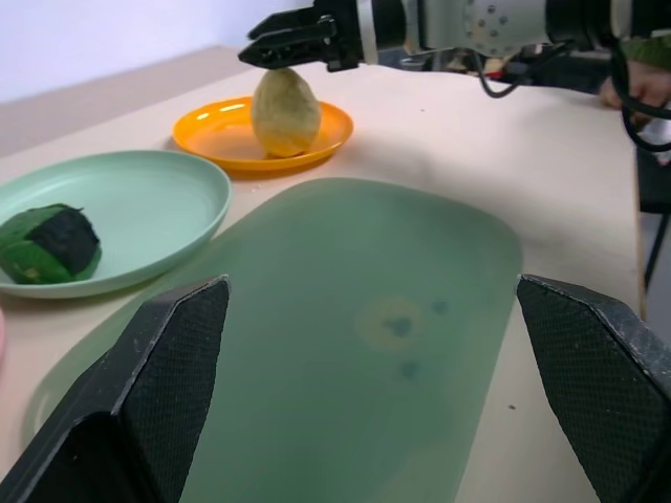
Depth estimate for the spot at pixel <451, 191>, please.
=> 14.9 in.
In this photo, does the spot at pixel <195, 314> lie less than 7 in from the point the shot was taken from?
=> Yes.
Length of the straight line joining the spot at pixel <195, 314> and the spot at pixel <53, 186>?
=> 14.3 in.
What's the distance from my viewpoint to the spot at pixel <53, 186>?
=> 14.2 in.
